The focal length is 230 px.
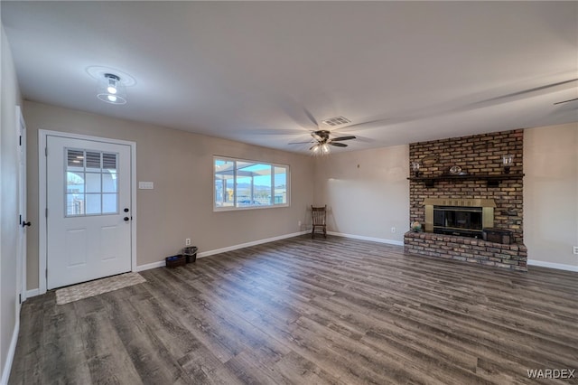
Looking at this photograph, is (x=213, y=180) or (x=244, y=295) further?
(x=213, y=180)

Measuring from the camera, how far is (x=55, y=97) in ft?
9.18

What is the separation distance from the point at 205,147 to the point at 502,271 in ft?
18.9

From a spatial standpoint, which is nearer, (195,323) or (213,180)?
(195,323)

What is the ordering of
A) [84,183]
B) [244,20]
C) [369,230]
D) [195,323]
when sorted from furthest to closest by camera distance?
[369,230]
[84,183]
[195,323]
[244,20]

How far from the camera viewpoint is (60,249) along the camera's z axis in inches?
124

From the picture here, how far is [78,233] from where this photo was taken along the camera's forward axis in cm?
329

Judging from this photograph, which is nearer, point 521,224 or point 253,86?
point 253,86

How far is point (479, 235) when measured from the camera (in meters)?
4.55

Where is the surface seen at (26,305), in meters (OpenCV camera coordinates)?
(-3.07, 1.32, 2.67)

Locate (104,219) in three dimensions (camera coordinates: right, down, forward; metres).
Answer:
(-2.83, 0.41, 3.50)

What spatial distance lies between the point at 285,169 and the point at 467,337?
16.8ft

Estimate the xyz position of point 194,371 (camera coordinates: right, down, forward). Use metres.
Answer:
(-0.71, 1.34, 1.71)

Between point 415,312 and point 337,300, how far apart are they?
0.86 m

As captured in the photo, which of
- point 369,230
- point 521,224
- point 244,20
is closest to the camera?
point 244,20

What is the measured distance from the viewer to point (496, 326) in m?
2.26

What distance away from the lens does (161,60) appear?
1991 millimetres

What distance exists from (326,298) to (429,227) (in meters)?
3.59

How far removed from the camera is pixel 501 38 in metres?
1.70

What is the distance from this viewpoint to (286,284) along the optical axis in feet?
10.8

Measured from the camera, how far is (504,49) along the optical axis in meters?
1.83

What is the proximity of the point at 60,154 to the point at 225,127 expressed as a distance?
90.6 inches

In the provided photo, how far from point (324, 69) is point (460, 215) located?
4.58 m
